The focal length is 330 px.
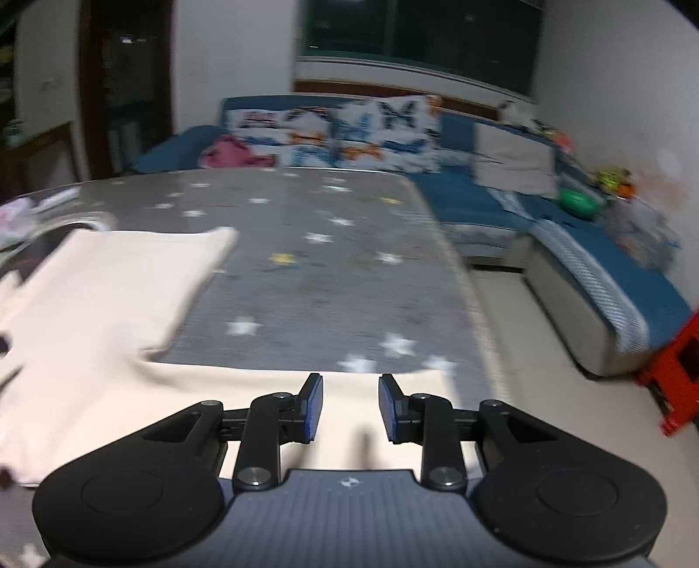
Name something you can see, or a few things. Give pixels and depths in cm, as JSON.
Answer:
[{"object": "grey star-print table cover", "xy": [332, 280], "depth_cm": 31.7}]

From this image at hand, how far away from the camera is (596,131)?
1521 millimetres

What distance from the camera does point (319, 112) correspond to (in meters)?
1.590

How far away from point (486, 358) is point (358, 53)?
2692 millimetres

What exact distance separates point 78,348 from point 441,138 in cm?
201.5

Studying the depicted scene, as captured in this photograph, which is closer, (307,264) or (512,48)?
(307,264)

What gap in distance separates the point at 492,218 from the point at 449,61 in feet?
5.744

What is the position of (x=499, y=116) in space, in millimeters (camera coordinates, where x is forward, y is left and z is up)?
(1821, -1044, 1297)

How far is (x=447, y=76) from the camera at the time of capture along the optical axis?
1992 mm

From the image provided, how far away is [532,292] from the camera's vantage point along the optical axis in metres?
1.459

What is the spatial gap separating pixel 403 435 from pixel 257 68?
7.025 feet

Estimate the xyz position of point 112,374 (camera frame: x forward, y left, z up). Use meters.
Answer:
(0.191, 0.177, -0.053)

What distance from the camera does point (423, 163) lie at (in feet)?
5.593

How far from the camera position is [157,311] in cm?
25.1

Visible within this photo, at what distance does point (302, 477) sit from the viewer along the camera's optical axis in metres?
0.056

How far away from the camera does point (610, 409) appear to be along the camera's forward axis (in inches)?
37.12

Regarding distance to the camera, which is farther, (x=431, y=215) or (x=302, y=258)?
(x=431, y=215)

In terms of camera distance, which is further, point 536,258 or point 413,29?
point 413,29
